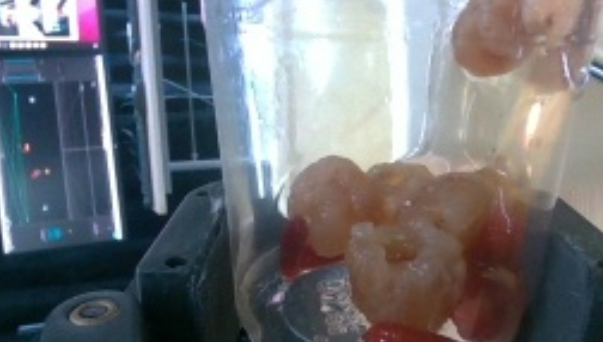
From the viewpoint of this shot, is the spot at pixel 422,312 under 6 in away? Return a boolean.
True
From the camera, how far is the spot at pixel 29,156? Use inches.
Roughly 67.8 in
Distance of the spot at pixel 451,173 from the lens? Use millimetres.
Roughly 73 mm
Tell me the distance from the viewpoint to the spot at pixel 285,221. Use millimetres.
Roughly 78 mm
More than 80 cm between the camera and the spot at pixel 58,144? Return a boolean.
True
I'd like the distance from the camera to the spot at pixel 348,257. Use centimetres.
Roughly 7.7 cm
